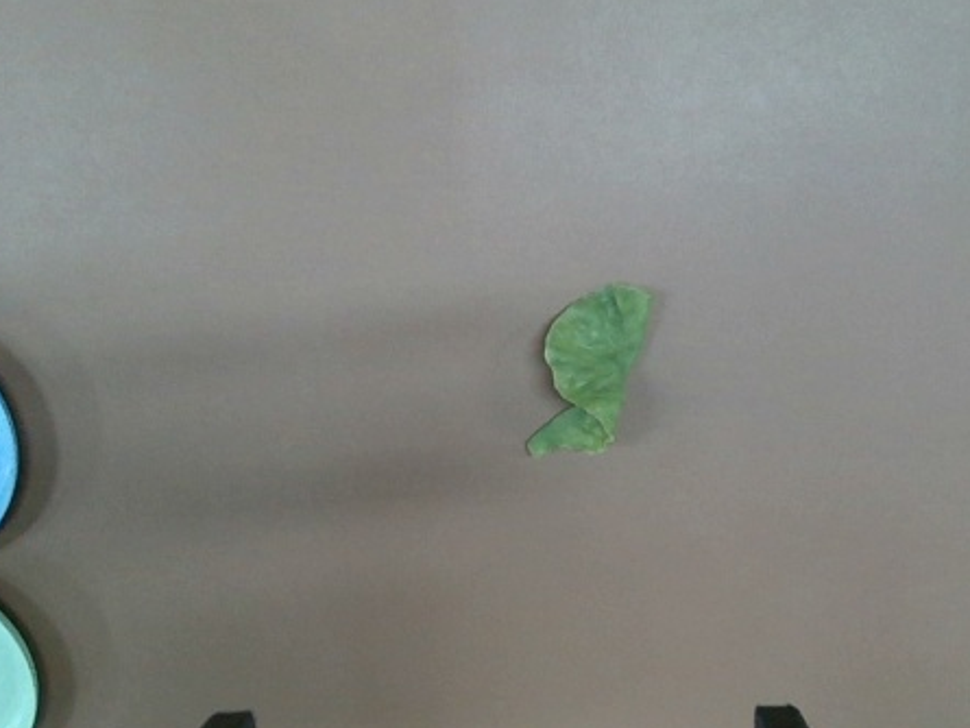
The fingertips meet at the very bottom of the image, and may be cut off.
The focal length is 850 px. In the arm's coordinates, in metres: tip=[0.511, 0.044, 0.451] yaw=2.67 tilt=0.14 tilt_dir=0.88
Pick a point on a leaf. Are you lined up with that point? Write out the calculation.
Leaf: pixel (596, 338)
Where the gripper would land: (563, 337)
Error right in the image ≈ 0.023 m
Error up in the image ≈ -0.001 m
Image right, in the arm's axes = (cos(yaw), sin(yaw)) = (cos(2.67), sin(2.67)) = (-0.891, 0.454)
Image up, in the arm's axes = (-sin(yaw), cos(yaw)) = (-0.454, -0.891)
Move = error right × image right + error up × image up = 0.023 × (-0.891, 0.454) + (-0.001) × (-0.454, -0.891) = (-0.020, 0.011) m
Target = tip + move = (0.511, 0.044) + (-0.020, 0.011) = (0.491, 0.055) m
Distance to move = √((-0.020)² + 0.011²) = 0.023 m
Lined up (within 0.02 m)? 0.023 ≥ 0.02, so no
